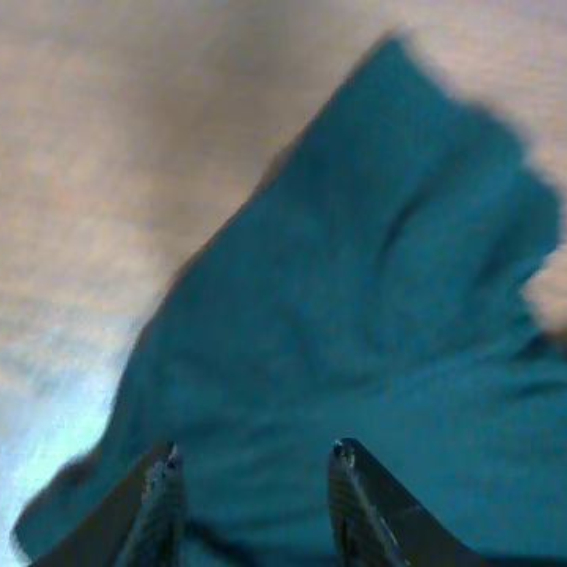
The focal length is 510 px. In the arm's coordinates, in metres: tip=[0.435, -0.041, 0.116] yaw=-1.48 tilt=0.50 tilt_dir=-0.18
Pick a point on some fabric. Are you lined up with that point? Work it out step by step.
Fabric: at (342, 328)
Where the gripper would land: (211, 370)
Error right in the image ≈ 0.058 m
Error up in the image ≈ 0.019 m
Image right, in the arm's axes = (cos(yaw), sin(yaw)) = (cos(-1.48), sin(-1.48)) = (0.091, -0.996)
Image up, in the arm's axes = (-sin(yaw), cos(yaw)) = (0.996, 0.091)
Move = error right * image right + error up * image up = 0.058 * (0.091, -0.996) + 0.019 * (0.996, 0.091) = (0.024, -0.056) m
Goal = tip + move = (0.435, -0.041) + (0.024, -0.056) = (0.459, -0.097) m
Distance to move = sqrt(0.024^2 + (-0.056)^2) = 0.061 m
Lined up (within 0.02 m)? 0.061 >= 0.02, so no
